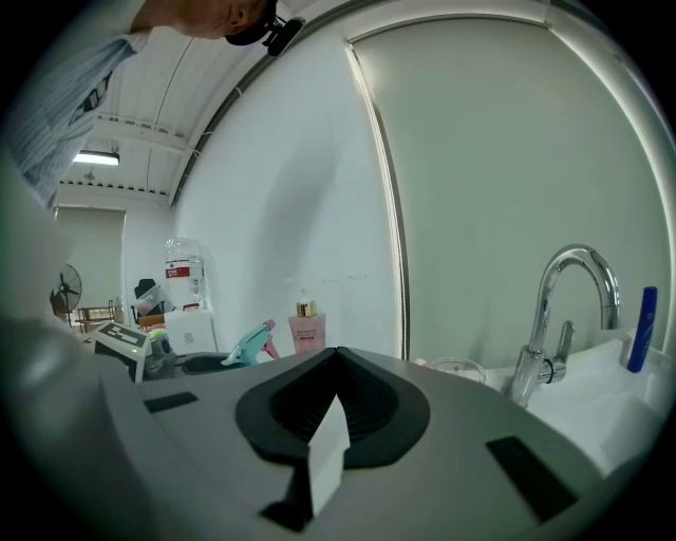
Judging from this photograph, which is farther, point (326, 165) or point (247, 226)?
point (247, 226)

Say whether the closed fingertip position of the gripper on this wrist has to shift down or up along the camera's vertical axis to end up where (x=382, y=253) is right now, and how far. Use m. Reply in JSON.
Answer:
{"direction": "up", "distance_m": 0.087}

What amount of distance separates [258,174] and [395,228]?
566 millimetres

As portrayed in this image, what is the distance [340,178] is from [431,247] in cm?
30.7

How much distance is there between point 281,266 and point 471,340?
59.6 cm

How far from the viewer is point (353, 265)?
344mm

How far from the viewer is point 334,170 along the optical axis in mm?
363

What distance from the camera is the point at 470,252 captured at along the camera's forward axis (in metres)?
0.356

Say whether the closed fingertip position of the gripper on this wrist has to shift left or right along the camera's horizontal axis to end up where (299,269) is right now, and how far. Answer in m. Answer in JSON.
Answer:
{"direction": "left", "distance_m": 0.100}

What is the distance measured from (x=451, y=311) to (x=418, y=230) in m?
0.246

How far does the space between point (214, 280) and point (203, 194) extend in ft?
2.831

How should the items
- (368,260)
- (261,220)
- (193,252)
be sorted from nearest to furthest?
(368,260) < (261,220) < (193,252)

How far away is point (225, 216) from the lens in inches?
28.26

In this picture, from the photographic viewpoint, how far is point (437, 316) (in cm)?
40.2

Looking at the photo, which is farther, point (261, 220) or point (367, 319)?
point (261, 220)

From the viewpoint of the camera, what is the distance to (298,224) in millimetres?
426

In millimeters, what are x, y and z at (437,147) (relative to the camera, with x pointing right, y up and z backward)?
(308, 381, -376)

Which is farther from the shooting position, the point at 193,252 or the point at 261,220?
the point at 193,252

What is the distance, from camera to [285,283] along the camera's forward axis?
1.504 ft

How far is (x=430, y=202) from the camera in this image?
40.5cm

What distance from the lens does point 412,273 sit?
43.9cm

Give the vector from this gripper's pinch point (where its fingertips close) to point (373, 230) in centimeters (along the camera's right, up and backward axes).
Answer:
(7.9, 13.3, -21.3)

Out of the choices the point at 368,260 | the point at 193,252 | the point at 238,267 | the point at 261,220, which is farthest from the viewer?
the point at 193,252

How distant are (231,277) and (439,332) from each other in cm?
85.1

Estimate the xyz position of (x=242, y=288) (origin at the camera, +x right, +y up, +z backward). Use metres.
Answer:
(-0.407, -0.081, -0.613)

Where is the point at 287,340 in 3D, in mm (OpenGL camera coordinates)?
(-160, -223, -464)

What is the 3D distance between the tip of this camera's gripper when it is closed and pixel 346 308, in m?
0.252
